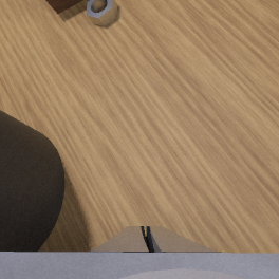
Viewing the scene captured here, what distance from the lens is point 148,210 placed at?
162mm

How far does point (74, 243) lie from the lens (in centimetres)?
16.9

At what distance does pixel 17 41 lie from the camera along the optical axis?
0.226 m

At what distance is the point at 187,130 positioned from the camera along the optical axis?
0.548 feet

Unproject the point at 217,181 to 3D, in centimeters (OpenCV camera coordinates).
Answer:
(3.2, 1.7, 15.6)

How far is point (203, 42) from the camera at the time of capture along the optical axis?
0.585 feet

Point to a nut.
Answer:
(100, 4)

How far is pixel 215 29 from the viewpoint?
178mm

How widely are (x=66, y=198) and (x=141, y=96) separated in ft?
0.203

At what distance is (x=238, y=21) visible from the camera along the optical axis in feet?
0.575

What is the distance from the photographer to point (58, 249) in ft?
0.562

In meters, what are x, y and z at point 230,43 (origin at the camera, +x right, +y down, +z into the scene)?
(0.044, -0.046, 0.173)
